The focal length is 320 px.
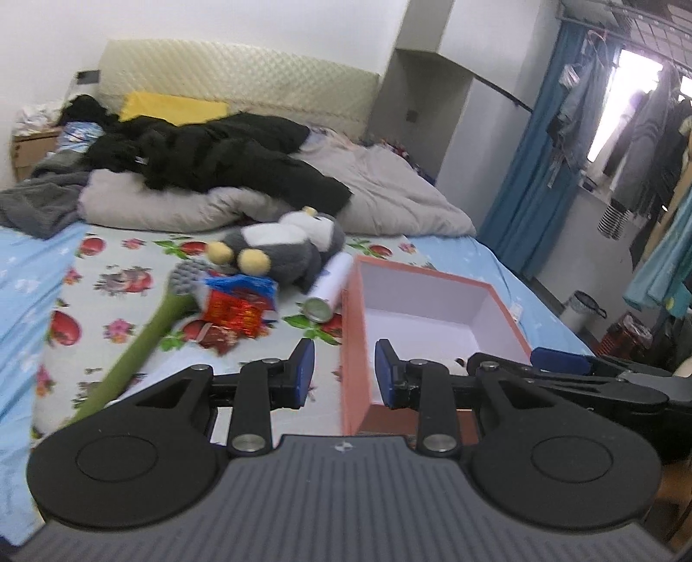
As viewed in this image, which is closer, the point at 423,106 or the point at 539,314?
the point at 539,314

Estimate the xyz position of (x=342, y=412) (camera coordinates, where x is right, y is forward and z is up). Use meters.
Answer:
(-0.005, 0.448, -0.207)

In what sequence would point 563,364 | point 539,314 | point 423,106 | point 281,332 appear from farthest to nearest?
1. point 423,106
2. point 539,314
3. point 281,332
4. point 563,364

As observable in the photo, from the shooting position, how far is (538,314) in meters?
0.872

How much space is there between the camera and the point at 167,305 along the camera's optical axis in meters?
0.491

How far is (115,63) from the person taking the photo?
122.9 cm

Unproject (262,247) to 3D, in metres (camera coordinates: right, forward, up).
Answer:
(-0.153, 0.584, 0.045)

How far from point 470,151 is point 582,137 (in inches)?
38.68

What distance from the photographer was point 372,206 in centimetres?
96.0

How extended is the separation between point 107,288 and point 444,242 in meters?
1.019

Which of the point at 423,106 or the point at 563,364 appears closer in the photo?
the point at 563,364

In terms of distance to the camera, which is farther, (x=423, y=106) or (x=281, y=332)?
(x=423, y=106)

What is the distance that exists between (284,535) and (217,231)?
0.816 m

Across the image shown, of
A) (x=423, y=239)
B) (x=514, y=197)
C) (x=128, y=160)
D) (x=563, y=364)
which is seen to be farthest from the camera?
(x=514, y=197)

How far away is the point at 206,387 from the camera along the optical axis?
85mm

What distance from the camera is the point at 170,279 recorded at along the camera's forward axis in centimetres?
53.5

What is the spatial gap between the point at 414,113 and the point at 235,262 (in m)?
2.172

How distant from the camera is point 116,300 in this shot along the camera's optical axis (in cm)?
48.5

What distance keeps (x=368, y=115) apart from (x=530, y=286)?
6.041ft

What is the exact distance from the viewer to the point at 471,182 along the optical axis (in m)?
2.299

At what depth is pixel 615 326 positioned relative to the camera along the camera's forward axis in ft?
4.351

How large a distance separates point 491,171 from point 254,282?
2.363 meters

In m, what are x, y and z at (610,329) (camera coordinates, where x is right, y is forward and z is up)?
(1.497, 1.354, -0.324)
